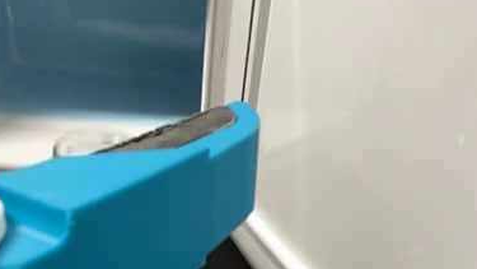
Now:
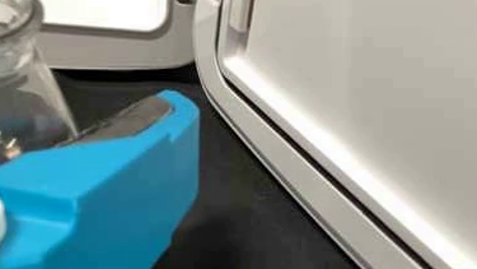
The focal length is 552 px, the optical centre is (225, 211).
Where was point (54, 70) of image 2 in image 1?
hidden
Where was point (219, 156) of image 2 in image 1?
out of view
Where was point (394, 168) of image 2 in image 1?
out of view
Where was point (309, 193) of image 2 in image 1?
out of view
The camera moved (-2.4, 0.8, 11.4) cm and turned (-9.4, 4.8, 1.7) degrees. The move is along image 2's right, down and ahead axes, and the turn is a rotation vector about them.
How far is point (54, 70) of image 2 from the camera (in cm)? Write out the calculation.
Same point in image 1: hidden, so can't triangulate
Estimated depth ≈ 31.0 cm
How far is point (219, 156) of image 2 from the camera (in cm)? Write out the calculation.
Same point in image 1: out of view, so can't triangulate
Estimated depth ≈ 25.6 cm
